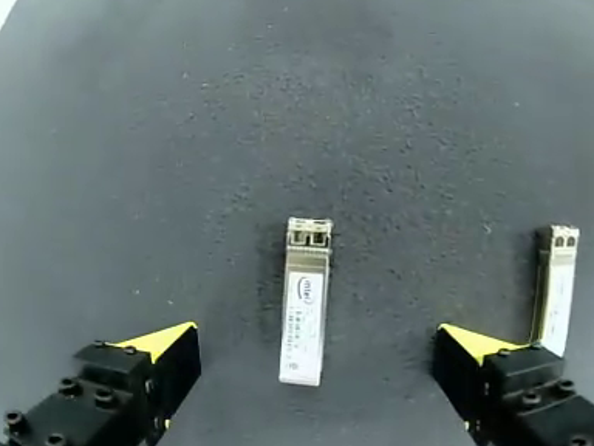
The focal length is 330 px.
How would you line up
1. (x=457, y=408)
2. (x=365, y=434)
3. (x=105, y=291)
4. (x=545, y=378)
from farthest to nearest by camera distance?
(x=105, y=291)
(x=365, y=434)
(x=457, y=408)
(x=545, y=378)

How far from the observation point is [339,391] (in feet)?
0.33

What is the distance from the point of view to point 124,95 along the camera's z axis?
126 mm

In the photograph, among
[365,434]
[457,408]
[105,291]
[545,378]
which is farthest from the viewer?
[105,291]

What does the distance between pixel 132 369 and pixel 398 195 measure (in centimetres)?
9.5

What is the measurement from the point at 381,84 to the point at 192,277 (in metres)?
0.10

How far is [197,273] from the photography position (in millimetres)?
111

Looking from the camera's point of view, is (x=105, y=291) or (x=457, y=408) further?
(x=105, y=291)

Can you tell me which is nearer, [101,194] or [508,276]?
[508,276]

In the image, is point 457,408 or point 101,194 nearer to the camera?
point 457,408

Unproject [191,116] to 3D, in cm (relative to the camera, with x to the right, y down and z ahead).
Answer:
(-4.2, -4.1, 11.8)

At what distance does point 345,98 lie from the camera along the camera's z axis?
0.11 meters

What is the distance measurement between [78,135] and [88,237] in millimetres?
52

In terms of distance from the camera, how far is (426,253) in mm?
100

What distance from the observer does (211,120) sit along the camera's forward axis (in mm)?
117

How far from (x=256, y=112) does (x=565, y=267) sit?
129 mm

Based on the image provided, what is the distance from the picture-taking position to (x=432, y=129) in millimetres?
104

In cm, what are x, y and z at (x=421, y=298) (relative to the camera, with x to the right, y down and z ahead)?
(4.0, 2.5, 9.8)

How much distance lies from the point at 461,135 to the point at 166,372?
0.408 feet

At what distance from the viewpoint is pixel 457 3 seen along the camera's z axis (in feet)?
0.35

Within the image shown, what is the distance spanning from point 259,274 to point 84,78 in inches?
5.46

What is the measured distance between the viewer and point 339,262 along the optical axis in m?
0.10

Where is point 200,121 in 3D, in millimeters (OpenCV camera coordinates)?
(-38, -39, 117)
